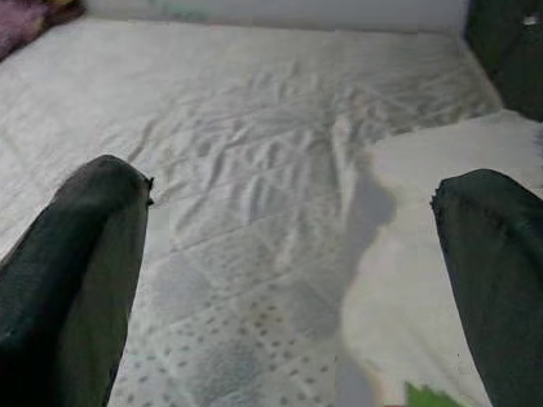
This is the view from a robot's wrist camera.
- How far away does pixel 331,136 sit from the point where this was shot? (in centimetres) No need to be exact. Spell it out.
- Ninety-two centimetres
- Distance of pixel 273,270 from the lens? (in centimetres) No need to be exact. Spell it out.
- Sixty-five centimetres
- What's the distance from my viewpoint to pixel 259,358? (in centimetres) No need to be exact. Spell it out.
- Fifty-five centimetres
